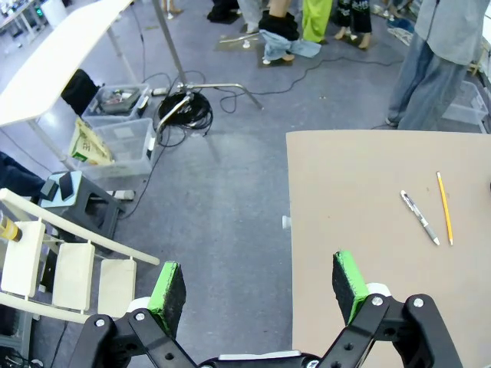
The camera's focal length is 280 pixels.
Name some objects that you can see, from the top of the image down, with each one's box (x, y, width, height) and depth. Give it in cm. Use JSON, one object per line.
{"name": "white table", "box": [0, 0, 138, 169], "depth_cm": 101.0}
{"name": "mannequin leg", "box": [302, 0, 30, 42], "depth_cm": 188.0}
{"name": "mannequin leg", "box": [352, 0, 20, 49], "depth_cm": 191.8}
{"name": "black backpack", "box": [61, 69, 39, 47], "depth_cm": 190.3}
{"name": "clear plastic bin", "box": [443, 81, 45, 44], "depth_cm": 168.0}
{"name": "clear plastic bin", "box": [81, 84, 69, 44], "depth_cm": 195.8}
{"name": "clear plastic bin", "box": [76, 118, 80, 61], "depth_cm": 187.7}
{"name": "white table", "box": [287, 130, 204, 238], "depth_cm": 51.0}
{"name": "gray step stool", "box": [40, 171, 84, 67], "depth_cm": 117.6}
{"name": "black smartphone", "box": [59, 172, 15, 29], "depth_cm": 120.8}
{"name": "cream step shelf", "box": [0, 189, 160, 134], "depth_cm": 94.6}
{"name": "gray pen", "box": [400, 190, 40, 55], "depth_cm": 52.0}
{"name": "yellow bottle", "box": [0, 210, 22, 32], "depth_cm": 76.0}

